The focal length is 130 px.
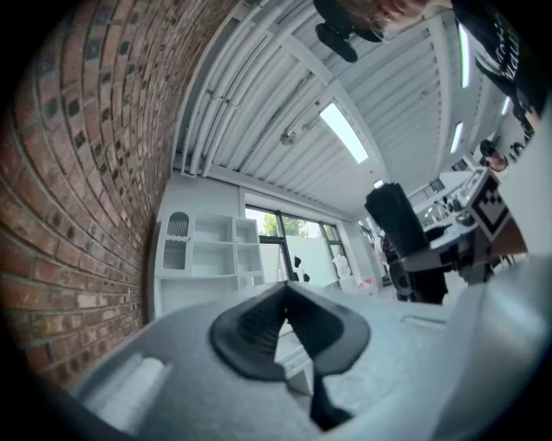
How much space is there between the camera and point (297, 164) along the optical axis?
6.694 ft

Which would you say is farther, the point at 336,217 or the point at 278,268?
the point at 336,217

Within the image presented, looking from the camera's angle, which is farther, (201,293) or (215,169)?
(215,169)

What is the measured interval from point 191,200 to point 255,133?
1.18 meters

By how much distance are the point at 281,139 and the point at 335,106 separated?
655 mm

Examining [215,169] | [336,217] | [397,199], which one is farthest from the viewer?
[336,217]

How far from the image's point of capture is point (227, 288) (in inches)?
49.40

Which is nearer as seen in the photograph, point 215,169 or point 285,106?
point 285,106

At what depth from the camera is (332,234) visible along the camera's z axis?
3.77 m

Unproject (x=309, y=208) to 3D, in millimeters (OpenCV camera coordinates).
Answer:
(674, -251, 2995)

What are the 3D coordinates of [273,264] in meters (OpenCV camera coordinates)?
(-0.112, 0.784, 2.172)

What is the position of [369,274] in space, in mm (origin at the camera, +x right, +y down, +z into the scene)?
(2432, 1501, 2999)

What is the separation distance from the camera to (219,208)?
65.70 inches

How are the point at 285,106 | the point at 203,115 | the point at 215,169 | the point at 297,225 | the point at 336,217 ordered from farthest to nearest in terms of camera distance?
1. the point at 336,217
2. the point at 297,225
3. the point at 215,169
4. the point at 285,106
5. the point at 203,115

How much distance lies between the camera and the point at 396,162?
2.21 meters

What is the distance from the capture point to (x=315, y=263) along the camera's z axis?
2.74 metres

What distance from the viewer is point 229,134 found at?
1.40 metres

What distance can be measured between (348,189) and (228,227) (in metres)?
2.84

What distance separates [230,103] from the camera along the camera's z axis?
33.25 inches

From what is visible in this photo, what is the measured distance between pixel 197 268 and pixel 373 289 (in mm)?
3473

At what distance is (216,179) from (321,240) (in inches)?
107.78

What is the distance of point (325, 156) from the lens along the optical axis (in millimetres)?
1962

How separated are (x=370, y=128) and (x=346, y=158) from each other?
0.64m
